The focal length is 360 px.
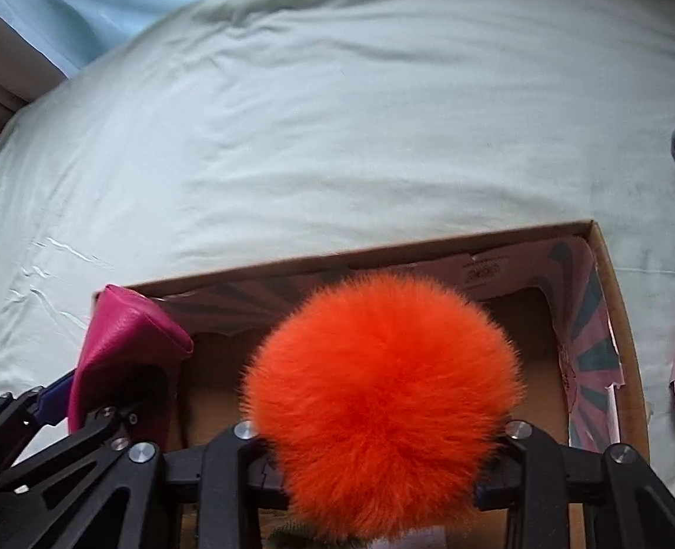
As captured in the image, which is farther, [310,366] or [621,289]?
[621,289]

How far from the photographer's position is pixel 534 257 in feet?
0.577

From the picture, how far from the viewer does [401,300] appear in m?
0.091

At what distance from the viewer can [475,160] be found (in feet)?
0.895

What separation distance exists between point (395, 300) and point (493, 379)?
0.032 meters

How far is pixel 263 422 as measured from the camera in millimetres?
81

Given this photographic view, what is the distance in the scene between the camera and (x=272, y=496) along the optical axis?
0.227ft

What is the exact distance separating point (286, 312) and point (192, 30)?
0.515 meters

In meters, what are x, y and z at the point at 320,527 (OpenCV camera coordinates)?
(-0.006, 0.057, 0.068)

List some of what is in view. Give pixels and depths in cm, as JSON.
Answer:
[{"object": "fluffy orange pom-pom", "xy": [384, 398], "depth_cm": 7.5}, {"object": "pouch", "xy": [124, 346], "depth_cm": 12.9}, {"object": "pale green sheet", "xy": [349, 116], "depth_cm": 31.9}]

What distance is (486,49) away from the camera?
1.006 ft

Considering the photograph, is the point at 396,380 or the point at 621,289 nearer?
the point at 396,380

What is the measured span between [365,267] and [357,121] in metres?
0.193

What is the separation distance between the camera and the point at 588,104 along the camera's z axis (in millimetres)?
259

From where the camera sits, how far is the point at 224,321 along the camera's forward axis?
0.247 meters

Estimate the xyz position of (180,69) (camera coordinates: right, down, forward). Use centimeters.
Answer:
(-23.7, -29.3, 43.0)

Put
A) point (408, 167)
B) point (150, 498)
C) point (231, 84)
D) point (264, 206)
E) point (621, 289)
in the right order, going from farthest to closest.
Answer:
point (231, 84), point (264, 206), point (408, 167), point (621, 289), point (150, 498)

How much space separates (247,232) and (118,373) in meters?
0.195
